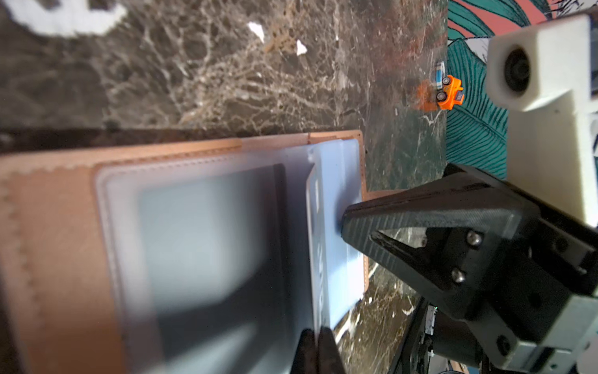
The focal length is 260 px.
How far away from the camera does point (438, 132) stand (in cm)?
43.1

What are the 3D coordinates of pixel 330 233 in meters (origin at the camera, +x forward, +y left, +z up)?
(0.140, -0.017, -0.023)

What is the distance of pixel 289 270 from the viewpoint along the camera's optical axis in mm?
114

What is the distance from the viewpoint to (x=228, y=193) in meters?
0.089

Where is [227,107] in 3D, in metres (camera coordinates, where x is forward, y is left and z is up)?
(0.094, 0.024, 0.026)

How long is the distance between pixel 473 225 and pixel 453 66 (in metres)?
0.546

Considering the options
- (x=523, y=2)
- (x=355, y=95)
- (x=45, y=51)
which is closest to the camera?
(x=45, y=51)

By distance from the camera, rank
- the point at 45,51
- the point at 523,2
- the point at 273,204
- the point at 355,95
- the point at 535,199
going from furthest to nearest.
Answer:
the point at 523,2 > the point at 355,95 > the point at 535,199 > the point at 273,204 > the point at 45,51

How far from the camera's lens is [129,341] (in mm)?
67

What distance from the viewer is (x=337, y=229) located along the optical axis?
0.146 meters

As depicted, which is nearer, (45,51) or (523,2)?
(45,51)

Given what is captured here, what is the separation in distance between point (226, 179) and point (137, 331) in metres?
0.044

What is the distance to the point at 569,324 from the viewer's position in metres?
0.099

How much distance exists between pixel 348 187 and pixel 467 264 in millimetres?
72

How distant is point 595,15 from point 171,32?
148mm

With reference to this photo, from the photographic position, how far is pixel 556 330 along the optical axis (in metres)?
0.101

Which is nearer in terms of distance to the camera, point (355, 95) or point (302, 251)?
point (302, 251)

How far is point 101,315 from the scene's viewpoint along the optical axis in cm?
6.2

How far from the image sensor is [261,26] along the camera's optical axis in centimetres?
10.5

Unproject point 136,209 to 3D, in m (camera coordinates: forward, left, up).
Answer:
(0.068, 0.039, -0.005)

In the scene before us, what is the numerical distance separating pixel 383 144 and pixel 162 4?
0.585 feet

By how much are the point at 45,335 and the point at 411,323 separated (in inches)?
13.70

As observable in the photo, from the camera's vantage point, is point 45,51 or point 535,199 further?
point 535,199
